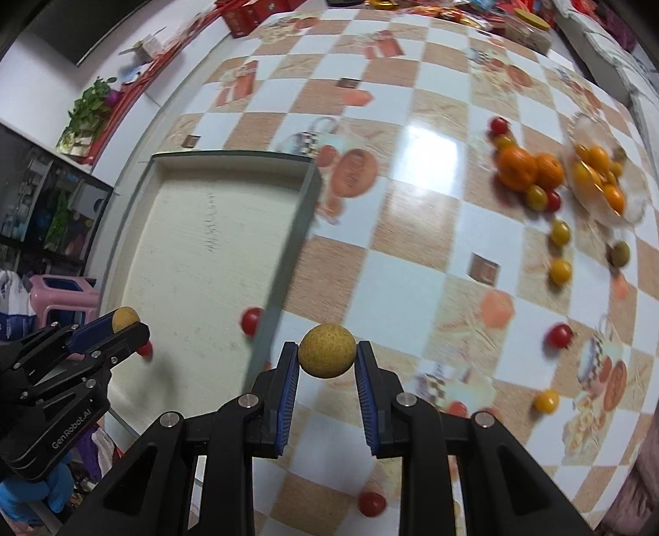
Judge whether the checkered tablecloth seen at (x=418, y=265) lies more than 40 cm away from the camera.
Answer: no
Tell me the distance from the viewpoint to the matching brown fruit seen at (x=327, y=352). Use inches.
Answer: Its depth is about 4.0 in.
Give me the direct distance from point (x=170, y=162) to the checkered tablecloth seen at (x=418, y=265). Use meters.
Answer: Somewhere around 0.278 m.
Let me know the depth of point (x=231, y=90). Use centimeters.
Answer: Close to 28.3 cm.
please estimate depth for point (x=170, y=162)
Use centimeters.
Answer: About 24.3 cm from the camera.
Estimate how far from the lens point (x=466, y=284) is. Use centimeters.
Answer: Its depth is about 18.0 cm.
